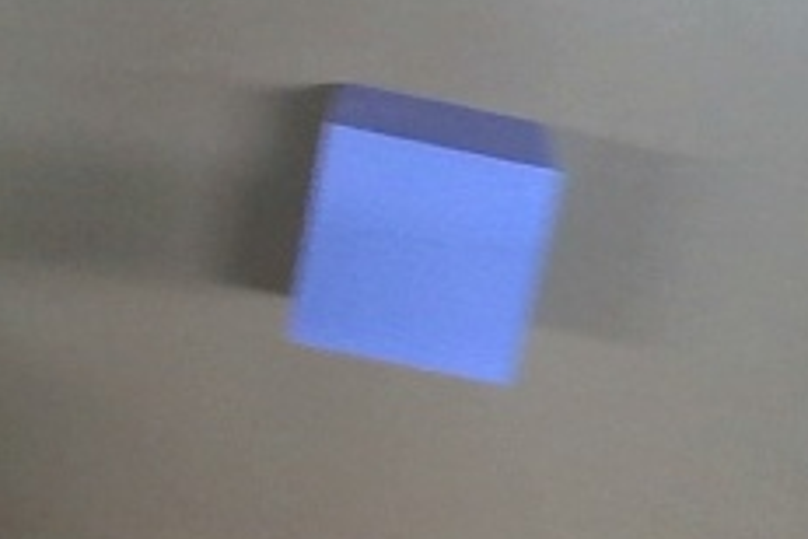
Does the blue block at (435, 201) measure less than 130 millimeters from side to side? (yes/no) yes
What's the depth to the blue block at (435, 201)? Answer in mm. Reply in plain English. In this image, the depth of the blue block at (435, 201) is roughly 337 millimeters.
